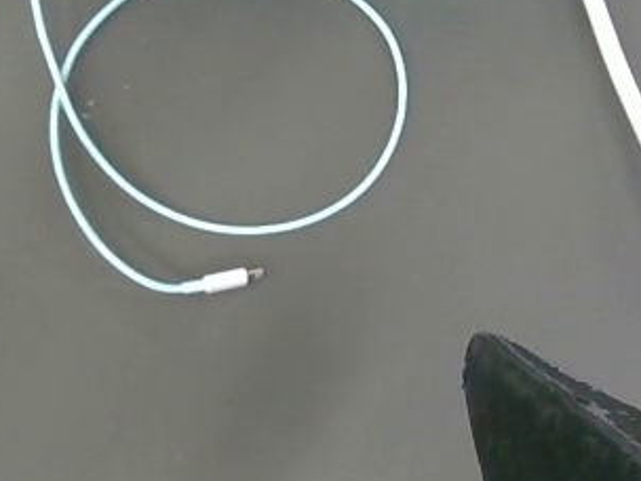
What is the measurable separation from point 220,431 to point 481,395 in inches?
6.66

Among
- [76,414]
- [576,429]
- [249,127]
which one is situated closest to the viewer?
[576,429]

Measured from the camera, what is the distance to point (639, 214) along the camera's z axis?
33.2 centimetres

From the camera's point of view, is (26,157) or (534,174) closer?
(26,157)

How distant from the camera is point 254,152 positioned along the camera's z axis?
0.313 m

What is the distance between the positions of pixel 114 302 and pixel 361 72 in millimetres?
129

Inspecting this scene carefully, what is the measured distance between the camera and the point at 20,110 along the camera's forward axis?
0.993 feet

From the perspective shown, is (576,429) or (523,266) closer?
(576,429)

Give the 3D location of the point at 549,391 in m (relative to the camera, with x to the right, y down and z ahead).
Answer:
(0.033, 0.022, 0.124)

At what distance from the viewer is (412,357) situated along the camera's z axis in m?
0.312

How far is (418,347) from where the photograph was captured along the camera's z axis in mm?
313

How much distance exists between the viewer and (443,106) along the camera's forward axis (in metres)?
0.327

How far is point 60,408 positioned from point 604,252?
0.213m

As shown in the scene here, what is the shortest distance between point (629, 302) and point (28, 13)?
25.5 cm

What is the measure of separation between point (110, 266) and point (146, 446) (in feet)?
0.218

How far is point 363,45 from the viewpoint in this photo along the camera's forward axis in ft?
1.067

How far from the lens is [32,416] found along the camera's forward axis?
289mm

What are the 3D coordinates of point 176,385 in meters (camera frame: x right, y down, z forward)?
(-0.053, 0.053, 0.298)

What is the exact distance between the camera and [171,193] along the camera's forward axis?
1.007ft

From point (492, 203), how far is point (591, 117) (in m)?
0.054

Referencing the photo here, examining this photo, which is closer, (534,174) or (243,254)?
(243,254)

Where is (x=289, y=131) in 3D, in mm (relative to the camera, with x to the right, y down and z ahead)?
(-12, -41, 317)

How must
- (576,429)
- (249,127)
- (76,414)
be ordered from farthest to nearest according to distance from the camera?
1. (249,127)
2. (76,414)
3. (576,429)
